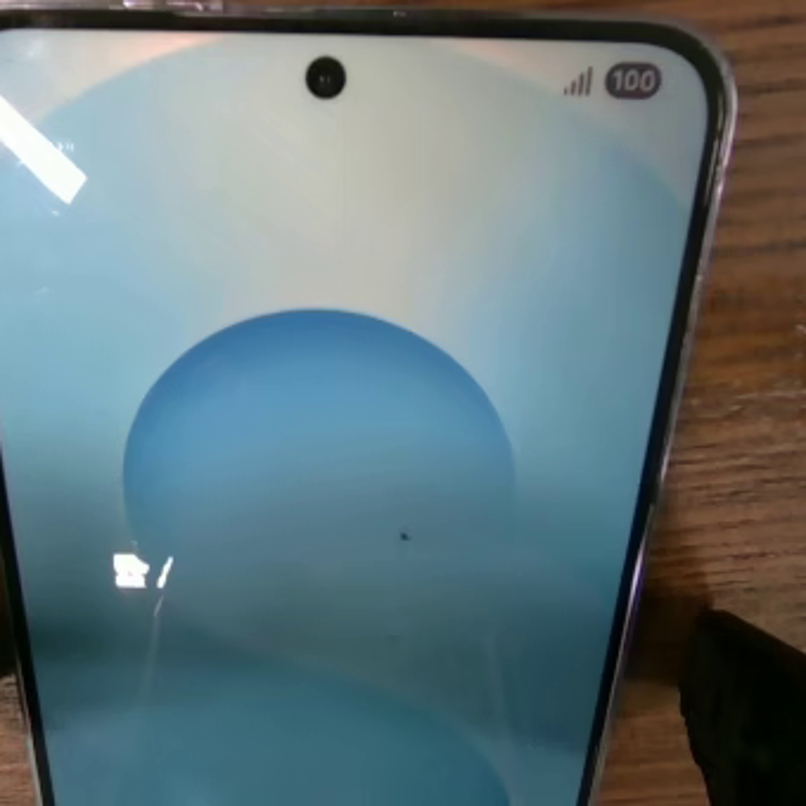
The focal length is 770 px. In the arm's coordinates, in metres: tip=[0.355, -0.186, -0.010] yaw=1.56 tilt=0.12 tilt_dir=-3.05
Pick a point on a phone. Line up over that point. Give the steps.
Phone: pixel (328, 224)
Going straight down, the gripper lands at: (330, 653)
Error right in the image: about -0.001 m
Error up in the image: about 0.053 m
Image right, in the arm's axes = (cos(yaw), sin(yaw)) = (cos(1.56), sin(1.56)) = (0.011, 1.000)
Image up, in the arm's axes = (-sin(yaw), cos(yaw)) = (-1.000, 0.011)
Move = error right * image right + error up * image up = -0.001 * (0.011, 1.000) + 0.053 * (-1.000, 0.011) = (-0.053, 0.000) m
New position = tip + move = (0.355, -0.186) + (-0.053, 0.000) = (0.302, -0.186) m
Distance to move = sqrt((-0.053)^2 + 0.000^2) = 0.053 m
Already lined up (within 0.02 m)? 0.053 >= 0.02, so no
